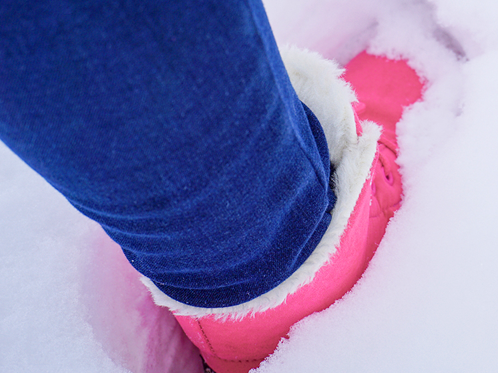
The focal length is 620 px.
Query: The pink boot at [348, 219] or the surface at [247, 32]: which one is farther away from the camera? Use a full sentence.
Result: When the pink boot at [348, 219] and the surface at [247, 32] are compared by camera distance, the farther is the pink boot at [348, 219].
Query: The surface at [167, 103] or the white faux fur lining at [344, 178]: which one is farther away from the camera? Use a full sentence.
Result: When the surface at [167, 103] and the white faux fur lining at [344, 178] are compared by camera distance, the farther is the white faux fur lining at [344, 178].
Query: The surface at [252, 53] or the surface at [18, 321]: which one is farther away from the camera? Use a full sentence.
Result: When the surface at [252, 53] and the surface at [18, 321] are compared by camera distance, the farther is the surface at [18, 321].
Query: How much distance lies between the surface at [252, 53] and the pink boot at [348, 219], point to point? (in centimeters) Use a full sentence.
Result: Between the surface at [252, 53] and the pink boot at [348, 219], the distance is 16.1cm.
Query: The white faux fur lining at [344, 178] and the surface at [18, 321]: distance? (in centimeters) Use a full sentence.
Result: In the real scene, the white faux fur lining at [344, 178] and the surface at [18, 321] are separated by 26.0cm, point to point.
